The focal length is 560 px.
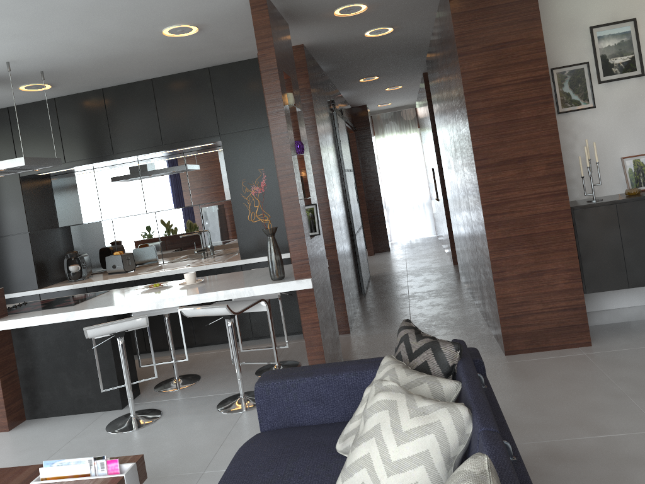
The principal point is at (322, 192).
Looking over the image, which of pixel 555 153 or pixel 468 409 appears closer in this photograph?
pixel 468 409

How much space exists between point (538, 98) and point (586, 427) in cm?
200

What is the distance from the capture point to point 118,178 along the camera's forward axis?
5.76 m

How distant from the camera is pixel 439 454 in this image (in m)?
1.56

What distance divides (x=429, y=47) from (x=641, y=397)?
3806 mm

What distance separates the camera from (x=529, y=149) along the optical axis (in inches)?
143

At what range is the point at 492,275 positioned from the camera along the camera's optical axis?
3.70 meters

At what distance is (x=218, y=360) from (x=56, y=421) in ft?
4.23

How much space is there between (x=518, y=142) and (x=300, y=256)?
1.61 metres

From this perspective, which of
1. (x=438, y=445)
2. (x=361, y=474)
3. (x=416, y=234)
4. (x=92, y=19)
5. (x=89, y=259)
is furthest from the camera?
(x=416, y=234)

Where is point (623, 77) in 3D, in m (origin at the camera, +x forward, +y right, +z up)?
(3.94, 2.13, 0.81)

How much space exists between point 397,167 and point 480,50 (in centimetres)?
708

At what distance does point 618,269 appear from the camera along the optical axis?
363 centimetres

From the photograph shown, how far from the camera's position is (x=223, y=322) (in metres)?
5.16

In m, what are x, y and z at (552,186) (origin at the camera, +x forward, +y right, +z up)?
(3.63, 1.50, 0.04)

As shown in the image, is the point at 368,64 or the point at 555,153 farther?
the point at 368,64

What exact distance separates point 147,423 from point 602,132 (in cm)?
367

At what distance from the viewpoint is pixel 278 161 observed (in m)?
3.48

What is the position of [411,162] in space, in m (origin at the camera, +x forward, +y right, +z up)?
(10.71, 1.72, 0.57)

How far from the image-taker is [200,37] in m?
4.15

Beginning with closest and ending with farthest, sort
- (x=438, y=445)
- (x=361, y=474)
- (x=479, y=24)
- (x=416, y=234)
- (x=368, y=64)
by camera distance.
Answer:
1. (x=438, y=445)
2. (x=361, y=474)
3. (x=479, y=24)
4. (x=368, y=64)
5. (x=416, y=234)

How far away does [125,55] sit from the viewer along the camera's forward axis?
431cm
